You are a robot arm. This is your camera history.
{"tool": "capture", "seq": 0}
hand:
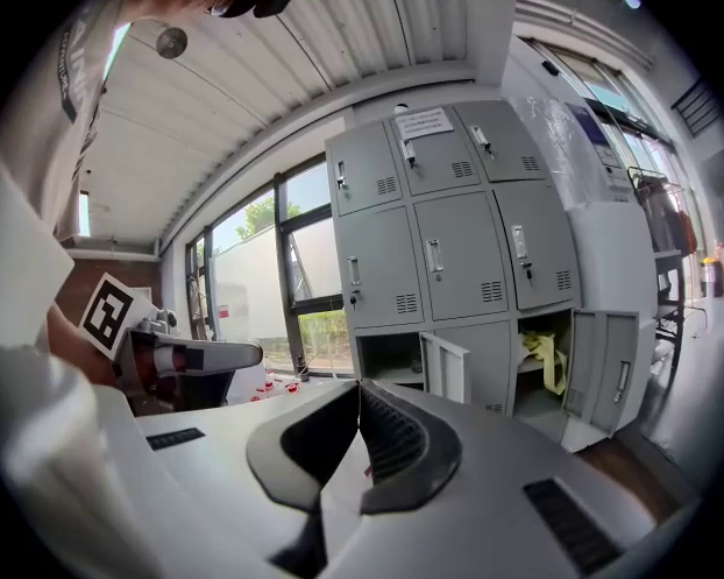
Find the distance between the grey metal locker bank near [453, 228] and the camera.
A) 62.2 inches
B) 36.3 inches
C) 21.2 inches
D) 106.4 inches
C
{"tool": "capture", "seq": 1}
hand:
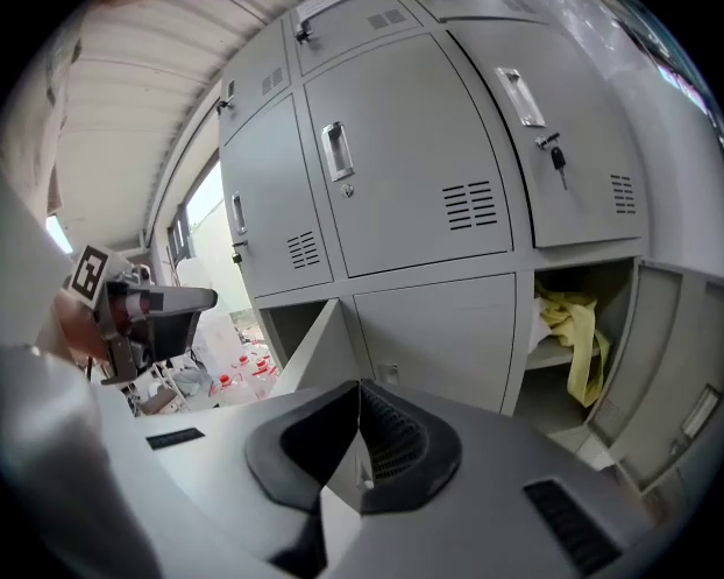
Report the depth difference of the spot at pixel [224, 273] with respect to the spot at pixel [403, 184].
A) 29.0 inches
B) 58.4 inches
B
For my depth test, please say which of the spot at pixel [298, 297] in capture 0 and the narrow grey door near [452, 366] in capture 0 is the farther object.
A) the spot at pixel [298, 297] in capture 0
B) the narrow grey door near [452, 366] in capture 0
A
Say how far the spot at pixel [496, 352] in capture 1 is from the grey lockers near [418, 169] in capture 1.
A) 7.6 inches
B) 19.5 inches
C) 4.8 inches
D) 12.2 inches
D
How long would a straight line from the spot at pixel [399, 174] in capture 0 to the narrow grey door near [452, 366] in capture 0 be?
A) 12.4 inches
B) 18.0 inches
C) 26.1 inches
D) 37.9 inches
C
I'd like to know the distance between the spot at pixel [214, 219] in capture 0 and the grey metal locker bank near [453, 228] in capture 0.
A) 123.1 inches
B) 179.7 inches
A
